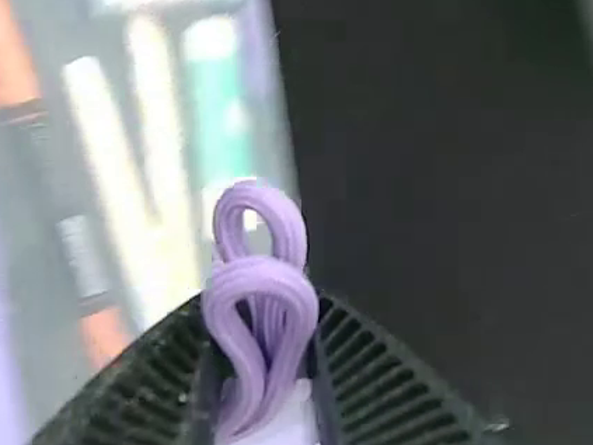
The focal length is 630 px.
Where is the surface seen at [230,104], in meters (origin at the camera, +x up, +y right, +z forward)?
(0.051, -0.028, 0.275)

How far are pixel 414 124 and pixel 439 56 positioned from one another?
0.037 metres

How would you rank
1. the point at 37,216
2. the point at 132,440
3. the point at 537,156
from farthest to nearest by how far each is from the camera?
1. the point at 537,156
2. the point at 37,216
3. the point at 132,440

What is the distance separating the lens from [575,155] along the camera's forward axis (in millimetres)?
372

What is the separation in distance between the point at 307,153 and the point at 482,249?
0.385 feet

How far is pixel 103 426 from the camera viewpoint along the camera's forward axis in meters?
0.093

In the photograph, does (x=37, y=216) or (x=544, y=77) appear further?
(x=544, y=77)

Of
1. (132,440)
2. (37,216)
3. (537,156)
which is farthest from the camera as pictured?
(537,156)

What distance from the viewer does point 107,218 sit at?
0.838ft

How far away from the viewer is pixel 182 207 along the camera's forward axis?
26.9 cm

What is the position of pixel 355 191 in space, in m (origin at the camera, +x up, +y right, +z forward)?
(0.015, 0.028, 0.301)

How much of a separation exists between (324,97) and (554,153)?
0.155m

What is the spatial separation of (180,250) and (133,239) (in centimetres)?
2.0

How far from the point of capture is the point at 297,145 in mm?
286

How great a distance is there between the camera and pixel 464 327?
0.338m

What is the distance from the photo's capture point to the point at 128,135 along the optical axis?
257 millimetres

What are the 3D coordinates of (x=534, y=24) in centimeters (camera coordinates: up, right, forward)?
(11.0, 13.3, 35.1)

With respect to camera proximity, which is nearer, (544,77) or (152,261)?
(152,261)

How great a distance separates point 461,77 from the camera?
32.5cm

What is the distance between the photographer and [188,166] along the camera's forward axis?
0.882ft

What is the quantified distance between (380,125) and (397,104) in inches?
0.56

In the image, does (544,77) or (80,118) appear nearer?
(80,118)
